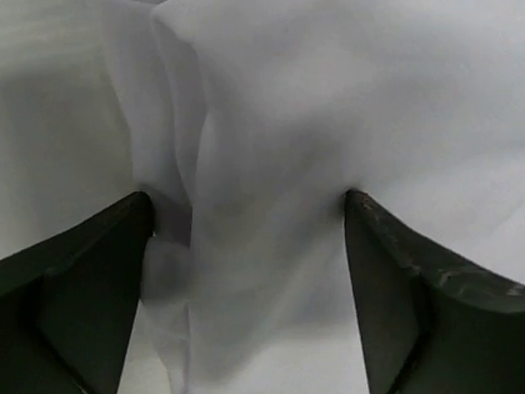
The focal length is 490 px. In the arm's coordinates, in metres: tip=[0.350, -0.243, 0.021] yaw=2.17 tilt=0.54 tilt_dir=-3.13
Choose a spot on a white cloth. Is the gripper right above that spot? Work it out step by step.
White cloth: pixel (479, 81)
Going straight down, the gripper lands at: (245, 201)
Offset right in the image ≈ 0.067 m
Offset up in the image ≈ 0.036 m
Image right, in the arm's axes = (cos(yaw), sin(yaw)) = (cos(2.17), sin(2.17)) = (-0.564, 0.826)
Image up, in the arm's axes = (-sin(yaw), cos(yaw)) = (-0.826, -0.564)
Move = offset right × image right + offset up × image up = 0.067 × (-0.564, 0.826) + 0.036 × (-0.826, -0.564) = (-0.068, 0.035) m
Target = tip + move = (0.350, -0.243) + (-0.068, 0.035) = (0.282, -0.208) m
Distance to move = √((-0.068)² + 0.035²) = 0.076 m
Lined up (within 0.02 m)? 0.076 ≥ 0.02, so no
